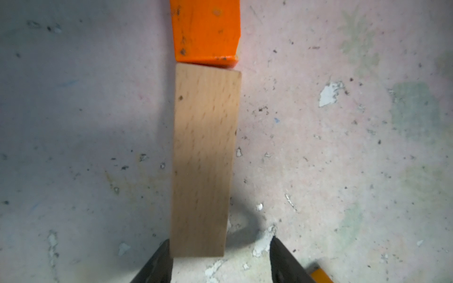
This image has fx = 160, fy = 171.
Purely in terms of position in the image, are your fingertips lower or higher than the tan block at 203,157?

lower

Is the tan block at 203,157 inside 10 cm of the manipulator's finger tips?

yes

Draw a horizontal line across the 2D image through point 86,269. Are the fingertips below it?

no

